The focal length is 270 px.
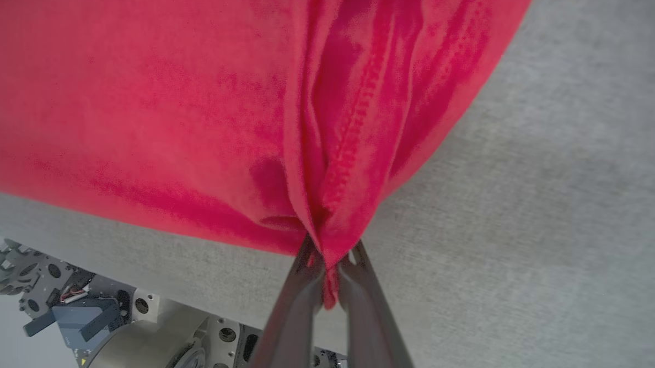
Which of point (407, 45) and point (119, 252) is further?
point (119, 252)

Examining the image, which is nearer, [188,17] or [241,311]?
[188,17]

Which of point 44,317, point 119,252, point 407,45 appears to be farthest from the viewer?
point 44,317

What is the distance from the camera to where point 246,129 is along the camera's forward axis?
0.305 feet

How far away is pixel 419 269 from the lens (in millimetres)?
112

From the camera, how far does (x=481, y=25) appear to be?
0.073m

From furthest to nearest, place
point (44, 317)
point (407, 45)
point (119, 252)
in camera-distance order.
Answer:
point (44, 317) → point (119, 252) → point (407, 45)

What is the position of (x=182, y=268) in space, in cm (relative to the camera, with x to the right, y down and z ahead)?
(-7.4, 4.3, 13.7)

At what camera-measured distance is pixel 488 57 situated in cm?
7.5

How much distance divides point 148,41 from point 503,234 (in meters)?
0.142

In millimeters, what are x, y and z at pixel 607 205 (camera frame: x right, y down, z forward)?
(97, 7, 92)

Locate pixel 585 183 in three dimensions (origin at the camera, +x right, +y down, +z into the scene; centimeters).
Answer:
(8.8, 0.0, 9.1)

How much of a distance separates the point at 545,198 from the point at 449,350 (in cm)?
8.1

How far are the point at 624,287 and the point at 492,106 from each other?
0.304 ft

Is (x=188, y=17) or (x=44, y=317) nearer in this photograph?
(x=188, y=17)

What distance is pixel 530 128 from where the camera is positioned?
0.087m

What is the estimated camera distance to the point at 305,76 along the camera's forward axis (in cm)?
8.1

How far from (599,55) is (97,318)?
52.4 cm

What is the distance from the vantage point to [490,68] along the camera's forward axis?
0.076 metres

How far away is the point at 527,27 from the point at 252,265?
136 millimetres

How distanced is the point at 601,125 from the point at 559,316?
0.259ft

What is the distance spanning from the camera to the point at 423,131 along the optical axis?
0.271 ft

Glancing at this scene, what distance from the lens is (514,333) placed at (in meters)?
0.117
